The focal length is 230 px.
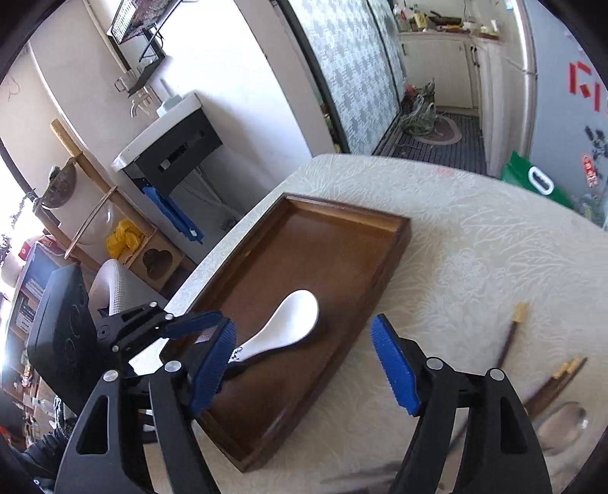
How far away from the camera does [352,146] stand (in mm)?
939

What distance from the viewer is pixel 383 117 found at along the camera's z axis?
1.14 m

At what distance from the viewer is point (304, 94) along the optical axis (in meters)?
0.57

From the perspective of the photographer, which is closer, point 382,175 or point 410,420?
point 410,420

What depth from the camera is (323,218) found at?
286 millimetres

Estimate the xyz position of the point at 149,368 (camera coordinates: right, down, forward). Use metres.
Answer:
(-0.225, 0.163, 0.257)

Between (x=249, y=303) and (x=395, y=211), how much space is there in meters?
0.20

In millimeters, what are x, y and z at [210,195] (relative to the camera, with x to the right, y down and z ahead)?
(-489, -318, 1131)

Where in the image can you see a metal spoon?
(566,426)

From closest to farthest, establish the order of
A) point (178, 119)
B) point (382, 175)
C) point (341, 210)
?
point (341, 210), point (382, 175), point (178, 119)

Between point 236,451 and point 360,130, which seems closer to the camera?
point 236,451

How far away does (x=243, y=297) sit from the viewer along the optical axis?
0.858 feet

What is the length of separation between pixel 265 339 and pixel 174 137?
0.82m

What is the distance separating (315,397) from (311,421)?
24 millimetres

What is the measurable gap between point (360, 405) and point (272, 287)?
0.503 ft

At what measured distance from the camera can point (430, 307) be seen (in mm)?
184

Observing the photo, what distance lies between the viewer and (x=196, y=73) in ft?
1.79

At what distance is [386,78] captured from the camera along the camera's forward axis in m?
1.09
